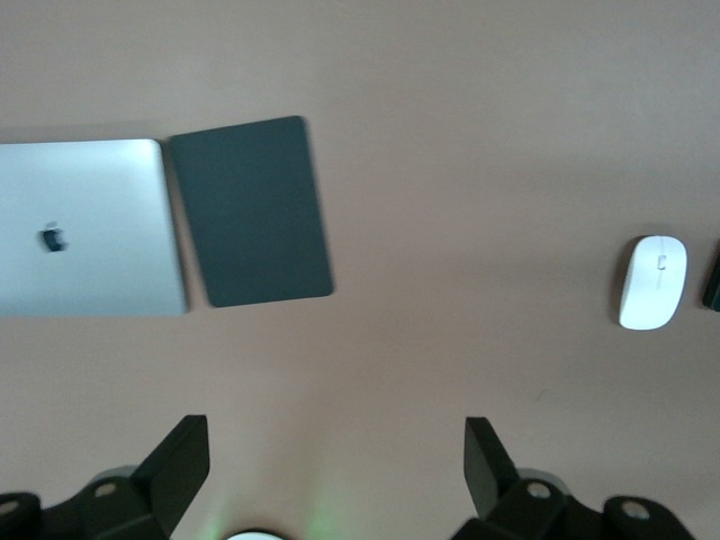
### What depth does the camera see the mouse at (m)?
The camera is 0.477 metres from the mouse.

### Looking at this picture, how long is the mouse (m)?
Roughly 0.113 metres.

